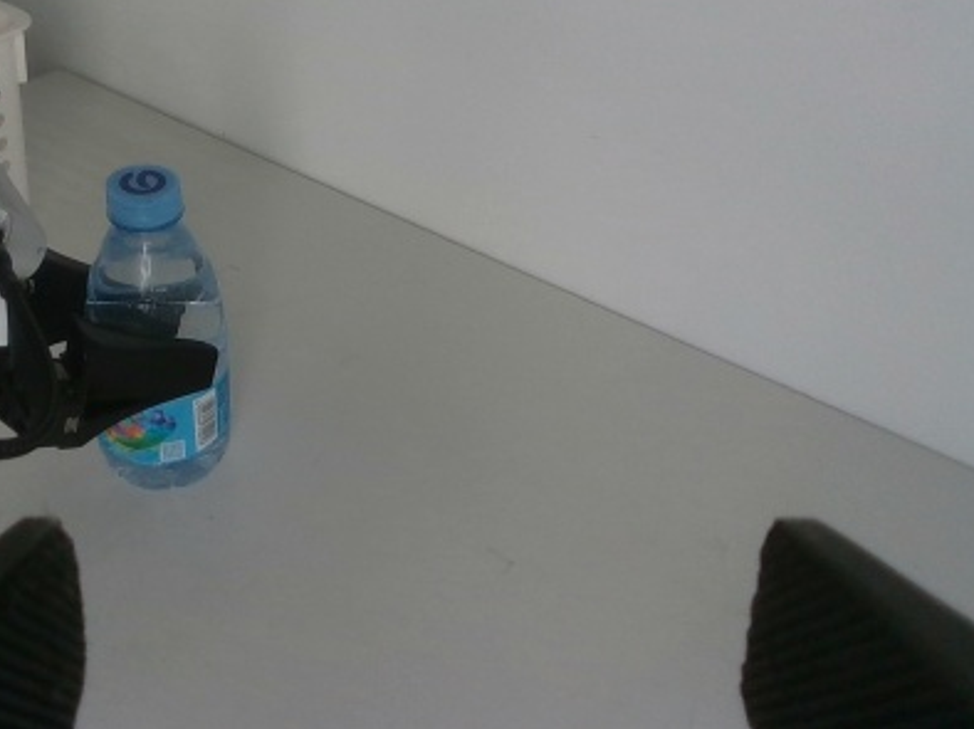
> How distant is the bottle at (x=159, y=320) from the gripper fingertips in metres? A rough figure will do.
Close to 0.39 meters.
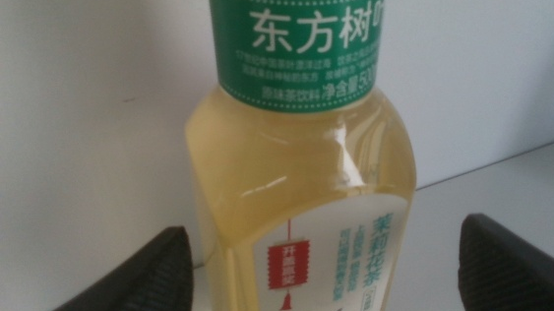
> How distant is the tea bottle at (x=306, y=158) from the gripper fingertips in metres? A rough figure will do.
Close to 0.04 meters.
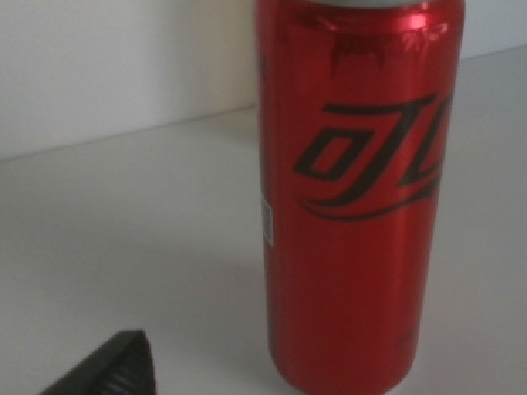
> How distant is the can at (x=354, y=162) from the gripper fingertips in metres? A rough figure will do.
Close to 0.07 meters.
